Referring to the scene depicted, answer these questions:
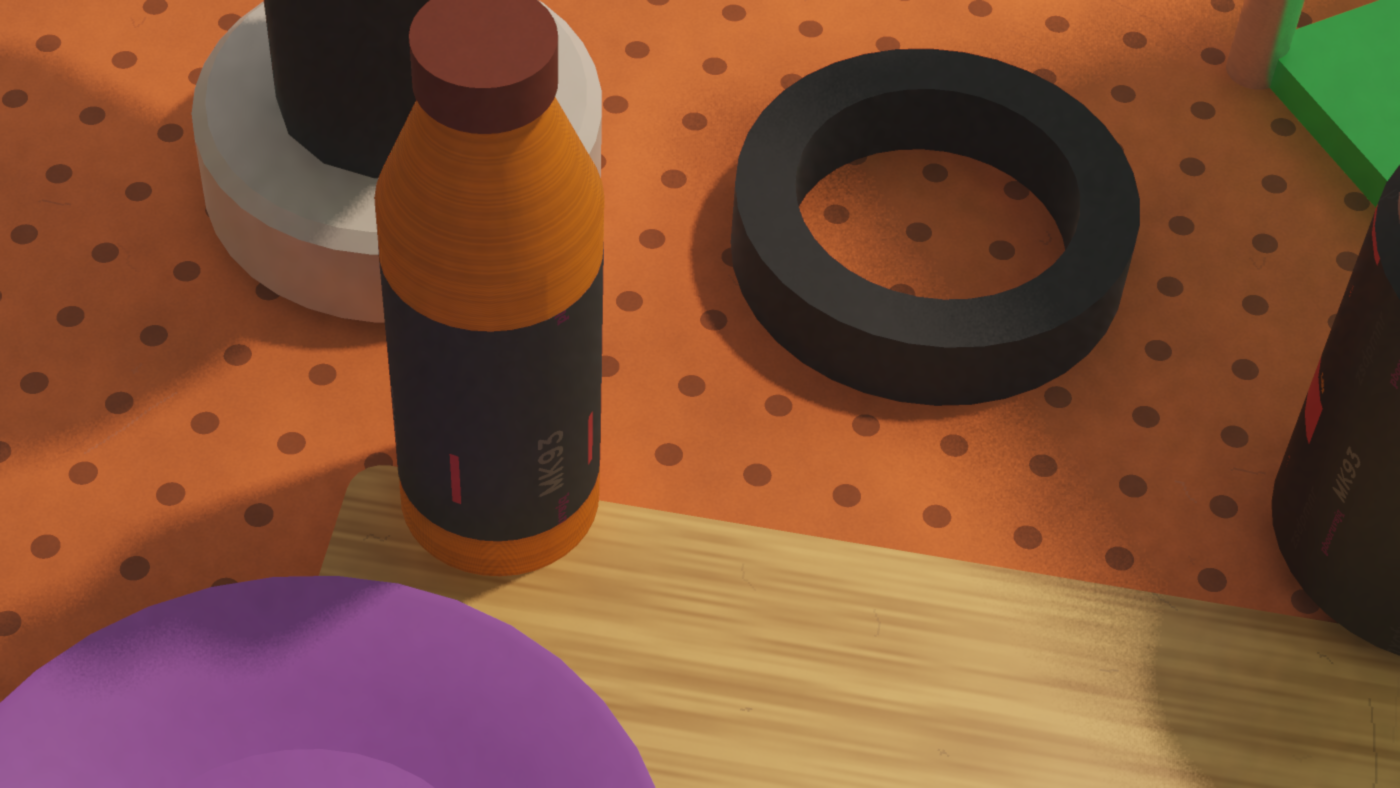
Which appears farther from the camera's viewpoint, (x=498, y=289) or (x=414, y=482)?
(x=414, y=482)

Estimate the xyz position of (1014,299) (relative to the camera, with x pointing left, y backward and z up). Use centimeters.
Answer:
(-8.1, -64.8, 2.4)

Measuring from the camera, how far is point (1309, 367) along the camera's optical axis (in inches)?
26.36

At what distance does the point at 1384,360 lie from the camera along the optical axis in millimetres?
552

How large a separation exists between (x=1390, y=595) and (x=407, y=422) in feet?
0.766

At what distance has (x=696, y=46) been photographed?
73.5cm

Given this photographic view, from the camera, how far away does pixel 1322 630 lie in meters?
0.617

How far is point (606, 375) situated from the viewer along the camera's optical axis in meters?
0.658

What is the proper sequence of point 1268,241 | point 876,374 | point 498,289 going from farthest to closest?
point 1268,241, point 876,374, point 498,289

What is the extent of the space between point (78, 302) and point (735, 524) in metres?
0.186

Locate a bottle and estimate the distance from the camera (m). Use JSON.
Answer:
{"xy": [492, 294], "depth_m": 0.534}

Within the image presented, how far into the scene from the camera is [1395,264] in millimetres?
542

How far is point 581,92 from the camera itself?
0.673 meters

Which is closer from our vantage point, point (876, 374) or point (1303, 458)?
point (1303, 458)

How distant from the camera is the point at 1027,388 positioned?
2.163ft

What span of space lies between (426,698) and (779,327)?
0.146 m

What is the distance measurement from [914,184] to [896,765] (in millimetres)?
186

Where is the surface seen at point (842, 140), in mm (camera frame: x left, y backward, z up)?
(-39, -699, 70)
